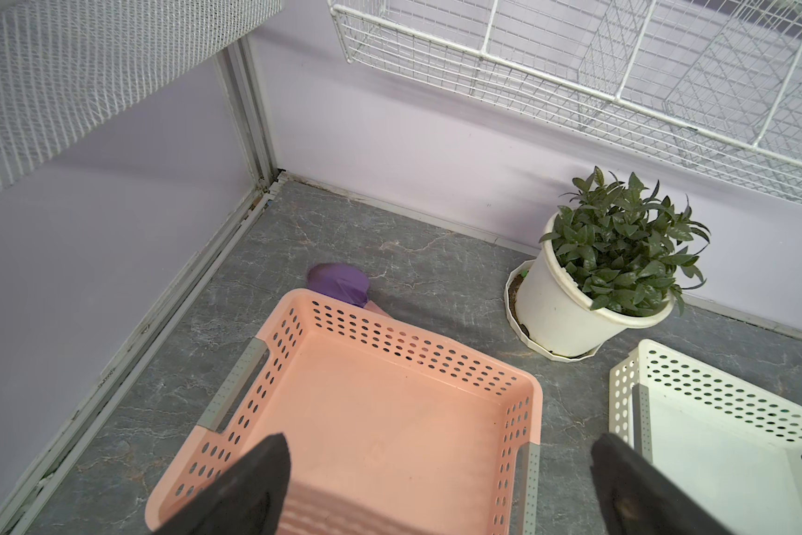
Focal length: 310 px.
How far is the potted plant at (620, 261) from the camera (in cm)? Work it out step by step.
Physical size: about 21.7 cm
Edge pixels: (565, 356), (658, 198)
Size in the image = sqrt((658 - 565)^2 + (356 - 198)^2) = 183 px
Depth = focal length * physical size / size in the image = 310 * 21.7 / 183 = 36.8 cm
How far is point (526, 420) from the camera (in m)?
0.33
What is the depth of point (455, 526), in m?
0.33
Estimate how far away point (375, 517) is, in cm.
31.8
